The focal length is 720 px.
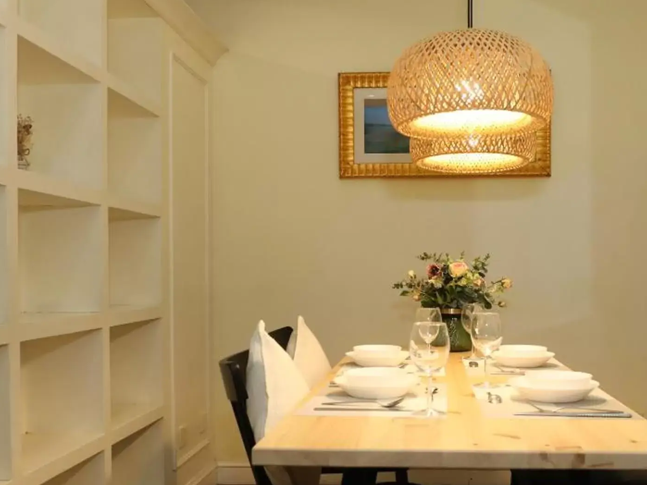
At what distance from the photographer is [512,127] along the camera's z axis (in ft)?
8.13

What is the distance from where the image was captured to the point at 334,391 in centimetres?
188

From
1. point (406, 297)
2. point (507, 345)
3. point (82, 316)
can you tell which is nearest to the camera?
point (82, 316)

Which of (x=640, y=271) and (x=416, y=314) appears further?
(x=640, y=271)

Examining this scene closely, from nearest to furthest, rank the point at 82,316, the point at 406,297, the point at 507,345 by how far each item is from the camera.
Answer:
the point at 82,316, the point at 507,345, the point at 406,297

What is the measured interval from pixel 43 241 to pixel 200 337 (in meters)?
1.12

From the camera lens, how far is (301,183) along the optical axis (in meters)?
3.76

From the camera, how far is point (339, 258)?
3.70m

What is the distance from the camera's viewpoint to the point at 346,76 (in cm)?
371

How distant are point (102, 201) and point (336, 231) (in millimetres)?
1405

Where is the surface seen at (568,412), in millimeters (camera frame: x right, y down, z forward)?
(555, 385, 1549)

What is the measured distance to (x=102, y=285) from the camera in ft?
8.49

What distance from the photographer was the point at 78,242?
8.62 ft

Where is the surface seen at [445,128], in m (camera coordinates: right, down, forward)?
(0.42, -0.38, 2.40)

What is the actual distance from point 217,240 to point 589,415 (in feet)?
8.49

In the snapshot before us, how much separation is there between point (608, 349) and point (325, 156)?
175 centimetres

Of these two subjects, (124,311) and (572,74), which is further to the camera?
(572,74)

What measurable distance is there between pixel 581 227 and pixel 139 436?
232cm

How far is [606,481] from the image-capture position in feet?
7.02

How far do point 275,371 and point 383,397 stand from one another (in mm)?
281

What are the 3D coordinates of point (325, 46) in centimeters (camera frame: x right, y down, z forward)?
(2, -100, 377)

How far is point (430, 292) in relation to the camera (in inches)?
106
